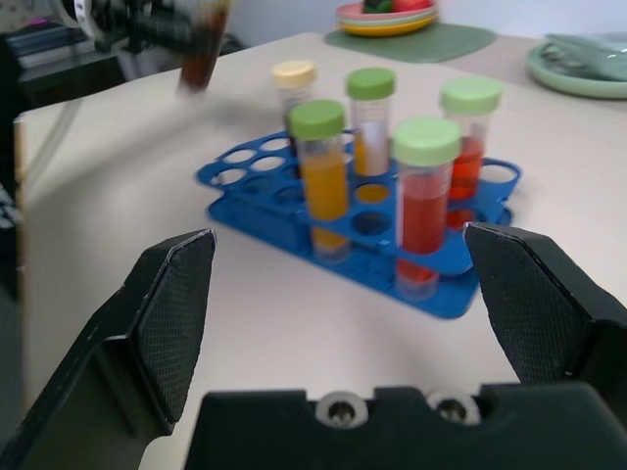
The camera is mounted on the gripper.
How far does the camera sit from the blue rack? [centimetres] 30.1
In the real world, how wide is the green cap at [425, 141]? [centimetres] 3.5
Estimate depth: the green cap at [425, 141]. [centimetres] 19.7
